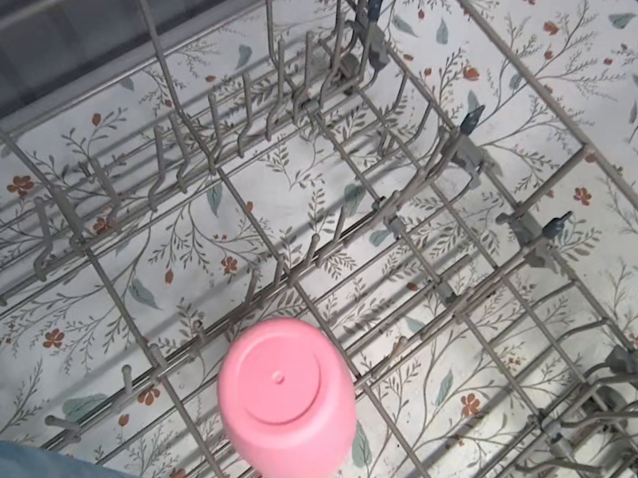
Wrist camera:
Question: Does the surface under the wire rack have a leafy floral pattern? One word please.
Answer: Yes

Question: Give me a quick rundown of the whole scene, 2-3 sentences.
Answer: A grey wire dish rack with rows of upright tines sits on a white surface printed with leaves and small reddish flowers. A pink cup is upside down in the rack near the bottom of the view, and the rest of the visible rack looks empty. There's a dark grey area in the top left corner and a bit of something blue at the bottom left edge.

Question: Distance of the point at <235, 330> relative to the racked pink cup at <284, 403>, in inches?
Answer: 6.3

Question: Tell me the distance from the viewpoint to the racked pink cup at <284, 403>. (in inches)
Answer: 8.6

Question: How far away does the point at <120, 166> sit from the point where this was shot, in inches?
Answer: 16.3

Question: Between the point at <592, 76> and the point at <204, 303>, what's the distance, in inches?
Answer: 16.7

